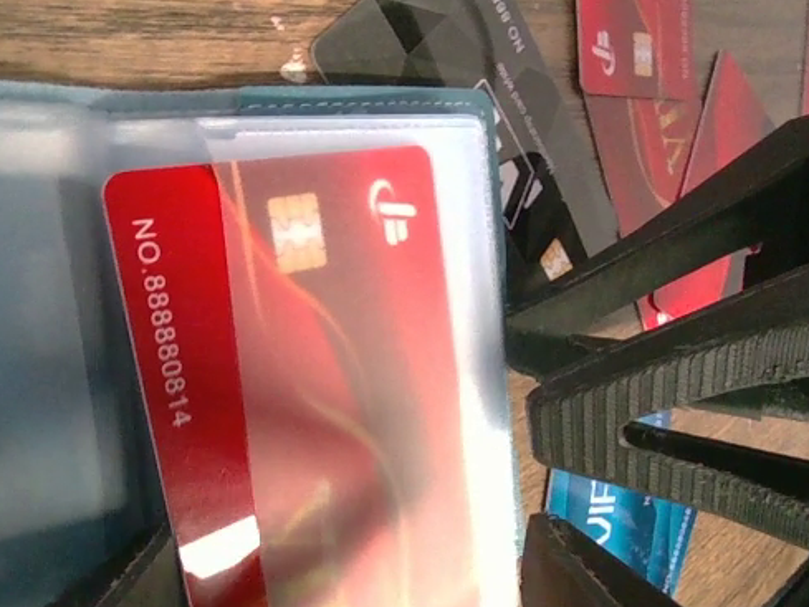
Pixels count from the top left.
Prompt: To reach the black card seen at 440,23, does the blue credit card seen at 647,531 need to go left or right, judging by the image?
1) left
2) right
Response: 1)

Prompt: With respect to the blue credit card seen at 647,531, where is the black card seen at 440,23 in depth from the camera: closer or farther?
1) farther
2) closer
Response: 2)

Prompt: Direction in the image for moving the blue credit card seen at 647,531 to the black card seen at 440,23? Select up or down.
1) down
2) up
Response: 2)

